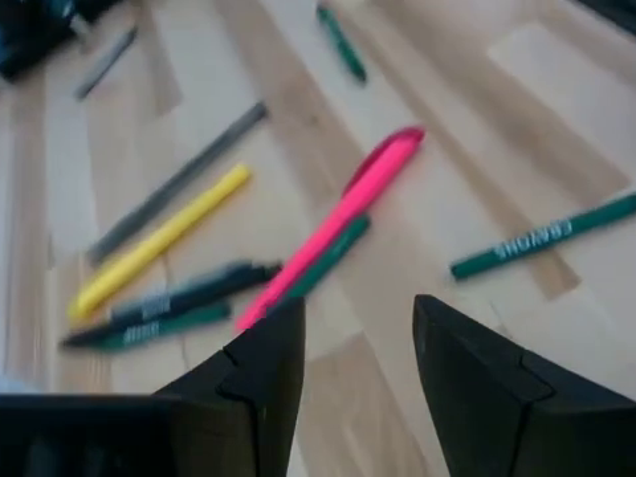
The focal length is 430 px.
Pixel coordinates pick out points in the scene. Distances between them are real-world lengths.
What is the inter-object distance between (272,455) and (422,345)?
0.140 feet

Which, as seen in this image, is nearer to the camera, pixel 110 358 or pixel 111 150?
pixel 110 358

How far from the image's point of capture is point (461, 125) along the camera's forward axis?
0.225 metres

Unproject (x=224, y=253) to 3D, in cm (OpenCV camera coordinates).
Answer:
(-5.3, 0.9, 24.2)

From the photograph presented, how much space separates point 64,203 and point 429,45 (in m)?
0.281

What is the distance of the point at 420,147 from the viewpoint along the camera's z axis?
0.746ft

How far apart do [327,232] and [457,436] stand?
0.468 ft

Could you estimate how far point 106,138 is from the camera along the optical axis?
343mm

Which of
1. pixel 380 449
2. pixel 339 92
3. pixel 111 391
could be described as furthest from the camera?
pixel 339 92

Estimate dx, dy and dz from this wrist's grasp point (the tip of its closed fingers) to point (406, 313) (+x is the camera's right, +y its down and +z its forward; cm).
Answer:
(2.8, 1.3, 8.0)

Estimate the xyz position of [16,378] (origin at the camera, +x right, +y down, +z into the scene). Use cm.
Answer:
(-18.1, 8.4, 25.6)

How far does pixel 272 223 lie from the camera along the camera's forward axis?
0.788 feet

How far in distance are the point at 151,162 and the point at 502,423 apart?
29.6cm

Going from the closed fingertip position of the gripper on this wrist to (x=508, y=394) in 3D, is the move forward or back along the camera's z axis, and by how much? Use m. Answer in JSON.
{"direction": "back", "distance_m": 0.048}

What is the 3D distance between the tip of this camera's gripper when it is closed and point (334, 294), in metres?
0.097

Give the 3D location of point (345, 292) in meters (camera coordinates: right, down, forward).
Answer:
(0.013, 0.026, 0.204)

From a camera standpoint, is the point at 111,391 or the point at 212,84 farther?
the point at 212,84

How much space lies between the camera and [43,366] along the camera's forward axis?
25.3 cm

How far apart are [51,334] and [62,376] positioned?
0.034 m

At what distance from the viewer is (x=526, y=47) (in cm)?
23.3

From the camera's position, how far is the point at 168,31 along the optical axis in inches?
15.31

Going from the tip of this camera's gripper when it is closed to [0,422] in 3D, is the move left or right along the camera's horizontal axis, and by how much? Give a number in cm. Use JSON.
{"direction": "left", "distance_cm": 3.7}

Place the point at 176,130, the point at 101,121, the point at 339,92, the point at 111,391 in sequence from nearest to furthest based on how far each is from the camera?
the point at 111,391 < the point at 339,92 < the point at 176,130 < the point at 101,121

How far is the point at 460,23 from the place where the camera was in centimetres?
26.0

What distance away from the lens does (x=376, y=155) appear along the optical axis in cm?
23.1

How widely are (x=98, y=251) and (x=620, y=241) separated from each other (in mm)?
285

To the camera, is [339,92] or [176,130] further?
[176,130]
